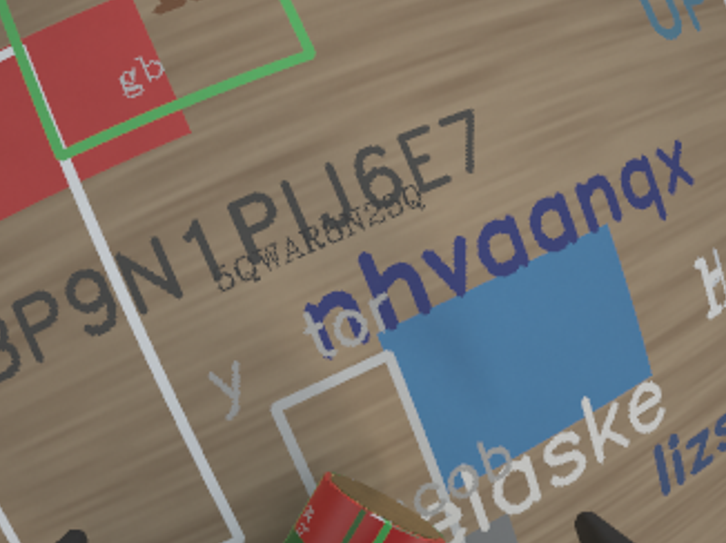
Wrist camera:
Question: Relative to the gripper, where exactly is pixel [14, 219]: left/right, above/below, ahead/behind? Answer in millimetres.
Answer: To get to pixel [14, 219]: 61 mm to the left, 52 mm up and 29 mm forward.

